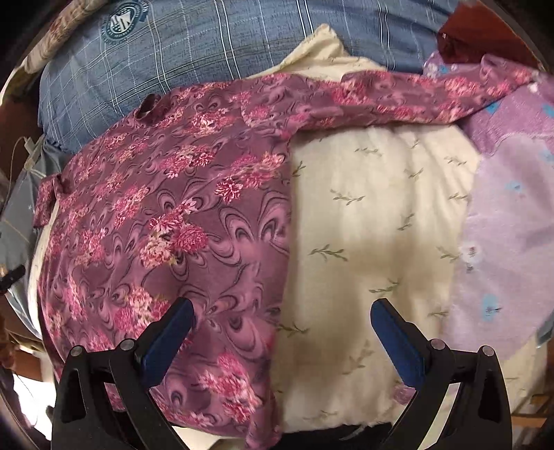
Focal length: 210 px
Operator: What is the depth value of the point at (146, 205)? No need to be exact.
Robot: Approx. 7 in.
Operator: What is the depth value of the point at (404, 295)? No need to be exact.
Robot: Approx. 5 in.
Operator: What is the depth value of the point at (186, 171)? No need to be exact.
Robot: Approx. 8 in.
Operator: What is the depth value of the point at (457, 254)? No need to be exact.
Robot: Approx. 5 in.
